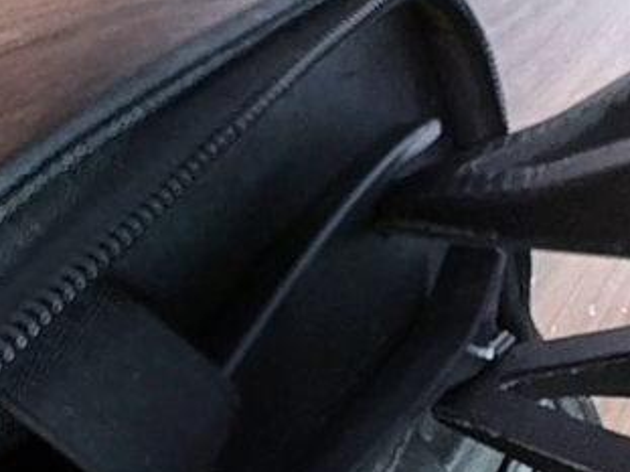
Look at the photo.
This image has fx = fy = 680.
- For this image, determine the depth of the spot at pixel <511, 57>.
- 0.215 metres
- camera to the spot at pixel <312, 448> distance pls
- 0.108 metres
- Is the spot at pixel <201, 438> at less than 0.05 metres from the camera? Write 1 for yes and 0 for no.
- 0
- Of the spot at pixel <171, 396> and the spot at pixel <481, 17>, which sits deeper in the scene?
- the spot at pixel <481, 17>
